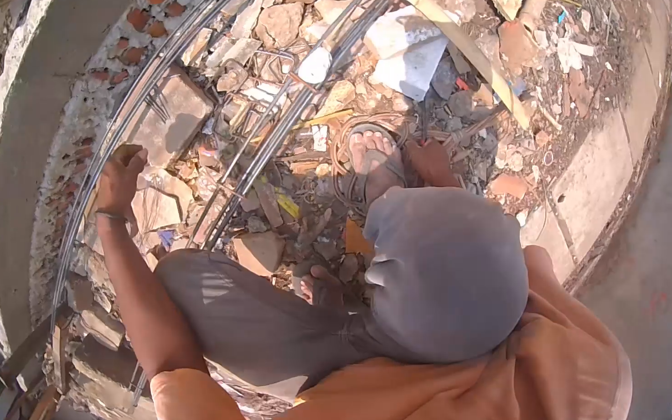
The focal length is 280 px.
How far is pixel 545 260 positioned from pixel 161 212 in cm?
73.7

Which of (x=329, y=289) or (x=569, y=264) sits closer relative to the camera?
(x=329, y=289)

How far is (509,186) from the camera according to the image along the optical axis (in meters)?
0.70

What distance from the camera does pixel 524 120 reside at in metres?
0.46

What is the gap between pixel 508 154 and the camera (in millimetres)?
647

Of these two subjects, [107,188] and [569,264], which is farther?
[569,264]

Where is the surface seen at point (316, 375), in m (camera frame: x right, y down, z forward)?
(-0.028, 0.247, 0.365)

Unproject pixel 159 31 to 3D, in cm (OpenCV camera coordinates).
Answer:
(-36.8, -36.0, 40.1)

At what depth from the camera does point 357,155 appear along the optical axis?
545mm

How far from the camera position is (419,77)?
0.45 metres

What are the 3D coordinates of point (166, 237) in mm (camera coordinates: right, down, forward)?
(-428, 77, 616)

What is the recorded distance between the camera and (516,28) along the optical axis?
1.463 feet

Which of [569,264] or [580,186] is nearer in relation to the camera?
[580,186]

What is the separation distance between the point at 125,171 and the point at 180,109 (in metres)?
0.19

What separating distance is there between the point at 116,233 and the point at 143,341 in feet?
0.47

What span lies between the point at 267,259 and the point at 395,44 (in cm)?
52.0

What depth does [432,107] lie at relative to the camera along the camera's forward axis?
0.58 m

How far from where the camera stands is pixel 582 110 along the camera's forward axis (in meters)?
0.60

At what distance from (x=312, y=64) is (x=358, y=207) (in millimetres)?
346

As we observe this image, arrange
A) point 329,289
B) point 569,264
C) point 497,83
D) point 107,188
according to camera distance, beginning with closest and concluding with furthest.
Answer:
1. point 107,188
2. point 497,83
3. point 329,289
4. point 569,264

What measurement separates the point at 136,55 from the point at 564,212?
1.31 metres

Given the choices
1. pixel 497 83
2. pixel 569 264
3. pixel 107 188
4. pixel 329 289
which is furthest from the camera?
pixel 569 264

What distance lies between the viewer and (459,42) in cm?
39.6
